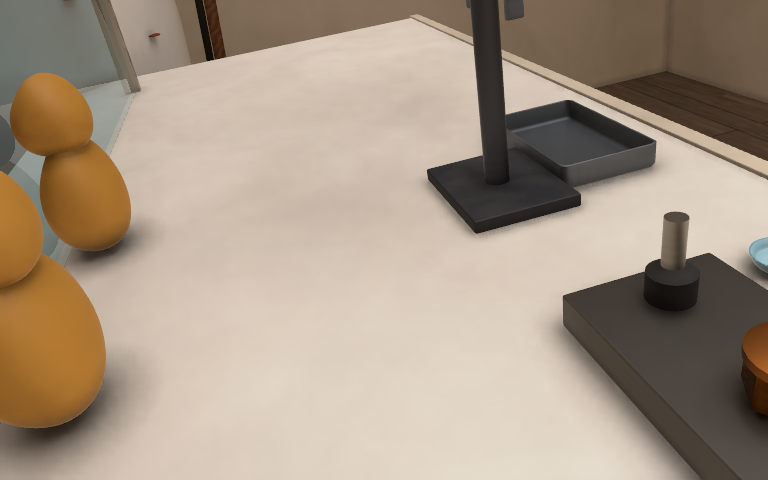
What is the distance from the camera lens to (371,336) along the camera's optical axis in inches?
20.51

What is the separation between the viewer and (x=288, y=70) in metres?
1.429

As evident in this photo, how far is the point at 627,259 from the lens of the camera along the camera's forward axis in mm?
560

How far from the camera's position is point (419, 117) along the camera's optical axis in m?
0.993

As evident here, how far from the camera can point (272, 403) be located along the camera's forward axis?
0.469 metres

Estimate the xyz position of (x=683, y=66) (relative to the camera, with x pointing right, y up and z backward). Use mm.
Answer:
(1850, 1072, -3845)

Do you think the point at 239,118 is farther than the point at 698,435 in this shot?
Yes

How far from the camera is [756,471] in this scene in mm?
323

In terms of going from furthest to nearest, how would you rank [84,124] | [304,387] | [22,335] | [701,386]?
[84,124] → [304,387] → [22,335] → [701,386]

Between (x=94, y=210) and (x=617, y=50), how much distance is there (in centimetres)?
381.5

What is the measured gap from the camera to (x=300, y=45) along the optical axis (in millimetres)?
1664

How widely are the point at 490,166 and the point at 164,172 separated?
20.78 inches

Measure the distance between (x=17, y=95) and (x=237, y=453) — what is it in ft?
1.514

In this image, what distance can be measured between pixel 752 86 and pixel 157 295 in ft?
11.892

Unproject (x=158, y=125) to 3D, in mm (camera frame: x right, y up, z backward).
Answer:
(-433, 220, -1195)

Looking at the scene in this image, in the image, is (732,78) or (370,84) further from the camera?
(732,78)

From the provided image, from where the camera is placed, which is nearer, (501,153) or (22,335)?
(22,335)

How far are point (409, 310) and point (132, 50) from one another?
4.777 ft

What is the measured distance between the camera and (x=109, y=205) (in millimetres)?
697

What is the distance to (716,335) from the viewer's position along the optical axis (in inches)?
16.32

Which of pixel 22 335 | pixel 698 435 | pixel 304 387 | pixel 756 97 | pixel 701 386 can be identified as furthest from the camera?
pixel 756 97

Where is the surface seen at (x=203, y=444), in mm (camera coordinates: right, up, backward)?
(-129, -146, -443)

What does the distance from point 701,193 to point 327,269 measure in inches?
15.45
